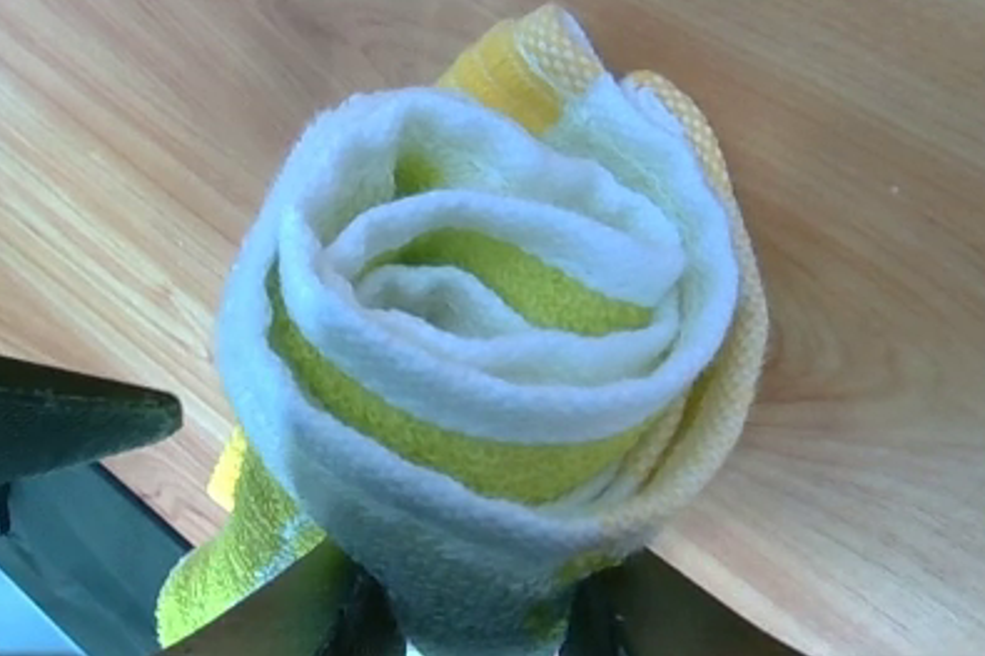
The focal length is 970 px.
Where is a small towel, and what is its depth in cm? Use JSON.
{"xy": [494, 318], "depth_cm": 9.6}
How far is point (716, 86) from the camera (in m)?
0.117
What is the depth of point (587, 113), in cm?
11.3
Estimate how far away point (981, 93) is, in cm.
10.0
